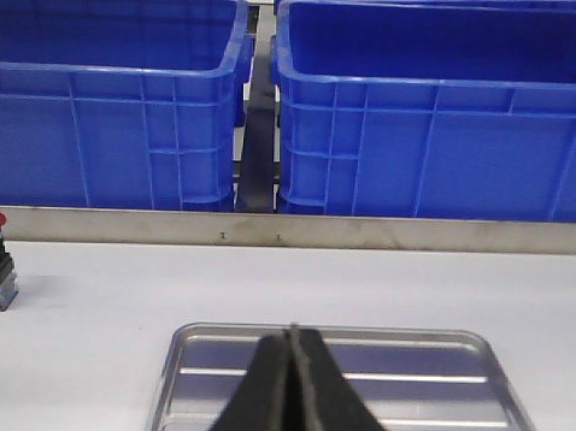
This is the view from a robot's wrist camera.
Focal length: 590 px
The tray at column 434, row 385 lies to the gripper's right.
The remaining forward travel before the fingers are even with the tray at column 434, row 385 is 25.0 cm.
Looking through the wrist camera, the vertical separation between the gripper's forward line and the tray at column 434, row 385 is 18.6 cm down.
